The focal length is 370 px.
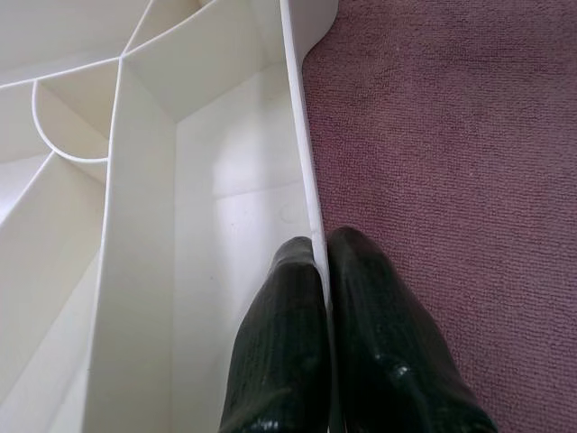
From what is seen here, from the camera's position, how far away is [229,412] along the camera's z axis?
0.181 feet

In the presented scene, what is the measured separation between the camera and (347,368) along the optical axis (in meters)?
0.06

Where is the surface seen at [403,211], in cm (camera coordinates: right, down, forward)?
(3.8, -0.2, 12.3)

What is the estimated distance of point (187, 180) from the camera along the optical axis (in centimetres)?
15.5

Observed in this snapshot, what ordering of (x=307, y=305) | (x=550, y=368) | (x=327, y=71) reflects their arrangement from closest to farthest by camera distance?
1. (x=307, y=305)
2. (x=550, y=368)
3. (x=327, y=71)

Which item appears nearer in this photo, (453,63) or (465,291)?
(465,291)

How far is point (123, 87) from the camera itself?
14.0 centimetres

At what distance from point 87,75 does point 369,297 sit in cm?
14.8

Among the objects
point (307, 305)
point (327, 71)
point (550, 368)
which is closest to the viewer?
point (307, 305)

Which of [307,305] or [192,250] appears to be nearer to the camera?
[307,305]

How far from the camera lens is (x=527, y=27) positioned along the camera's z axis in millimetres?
138

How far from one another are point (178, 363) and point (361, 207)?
0.08 metres

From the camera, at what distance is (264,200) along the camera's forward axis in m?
0.14

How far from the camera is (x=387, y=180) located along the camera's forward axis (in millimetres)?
129

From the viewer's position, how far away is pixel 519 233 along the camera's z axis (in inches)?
4.41

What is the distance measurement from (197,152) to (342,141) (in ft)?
0.21

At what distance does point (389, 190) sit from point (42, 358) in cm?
13.8

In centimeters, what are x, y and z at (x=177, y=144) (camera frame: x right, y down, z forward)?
(-5.1, -3.3, 16.7)

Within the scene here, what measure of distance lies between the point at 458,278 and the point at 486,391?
0.102ft

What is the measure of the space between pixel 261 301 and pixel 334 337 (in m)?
0.01

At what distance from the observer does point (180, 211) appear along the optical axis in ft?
0.49

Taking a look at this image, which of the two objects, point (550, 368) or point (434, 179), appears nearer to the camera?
point (550, 368)

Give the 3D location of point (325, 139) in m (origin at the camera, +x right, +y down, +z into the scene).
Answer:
(0.013, -0.030, 0.140)
